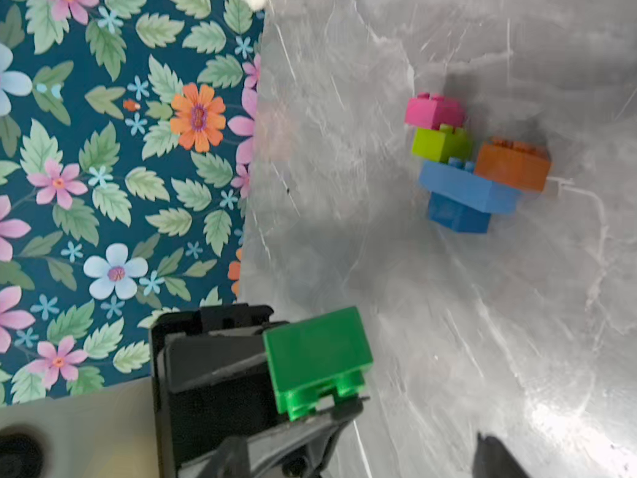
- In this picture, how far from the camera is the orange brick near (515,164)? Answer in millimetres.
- 242 millimetres
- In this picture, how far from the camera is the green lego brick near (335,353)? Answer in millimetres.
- 139 millimetres
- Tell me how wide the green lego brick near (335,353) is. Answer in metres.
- 0.03 metres
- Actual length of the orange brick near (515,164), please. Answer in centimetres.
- 4 centimetres
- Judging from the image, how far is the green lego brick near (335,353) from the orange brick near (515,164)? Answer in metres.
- 0.16 metres
